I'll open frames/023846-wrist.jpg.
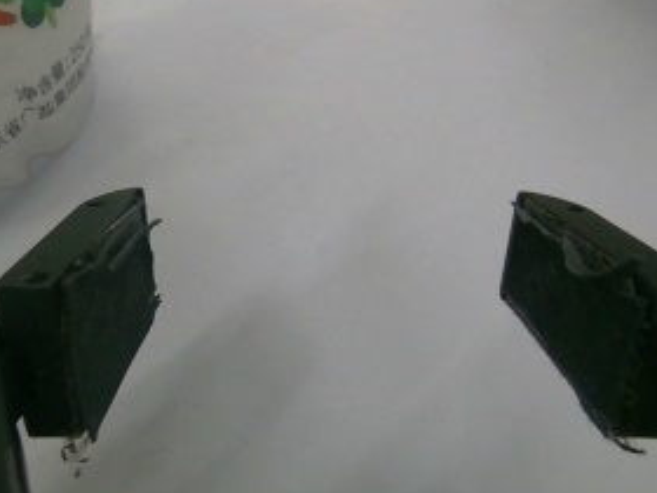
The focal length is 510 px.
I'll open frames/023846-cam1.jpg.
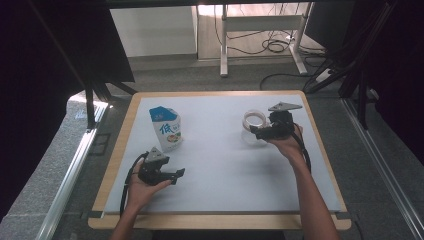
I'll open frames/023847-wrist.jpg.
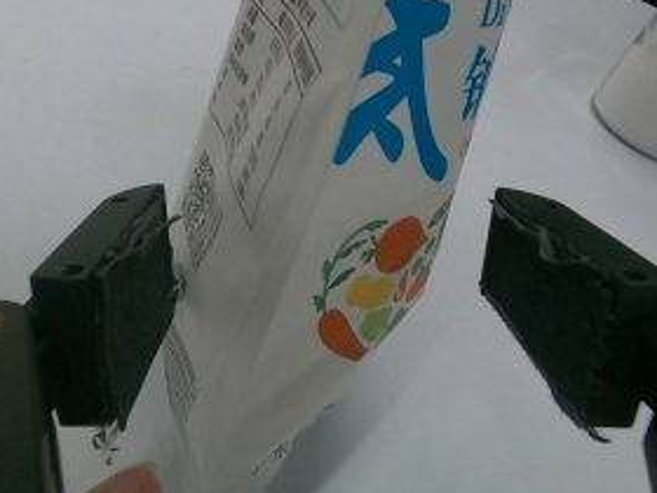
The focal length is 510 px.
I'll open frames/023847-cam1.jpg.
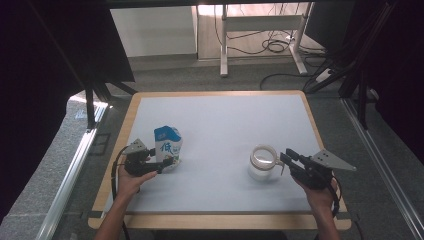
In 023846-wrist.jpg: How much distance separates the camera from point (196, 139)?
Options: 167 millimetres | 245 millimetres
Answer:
167 millimetres
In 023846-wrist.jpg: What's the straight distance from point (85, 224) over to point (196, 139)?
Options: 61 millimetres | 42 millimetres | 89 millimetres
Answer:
89 millimetres
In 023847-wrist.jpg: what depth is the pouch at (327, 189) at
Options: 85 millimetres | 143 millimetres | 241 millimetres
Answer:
85 millimetres
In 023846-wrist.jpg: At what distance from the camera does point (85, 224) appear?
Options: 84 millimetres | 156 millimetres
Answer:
84 millimetres
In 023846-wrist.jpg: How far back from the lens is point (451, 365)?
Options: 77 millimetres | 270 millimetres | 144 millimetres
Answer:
144 millimetres
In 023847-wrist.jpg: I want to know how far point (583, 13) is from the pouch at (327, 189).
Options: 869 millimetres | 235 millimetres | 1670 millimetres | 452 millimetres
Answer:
452 millimetres
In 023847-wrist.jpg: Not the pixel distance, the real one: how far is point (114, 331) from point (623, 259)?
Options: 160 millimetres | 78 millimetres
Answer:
78 millimetres
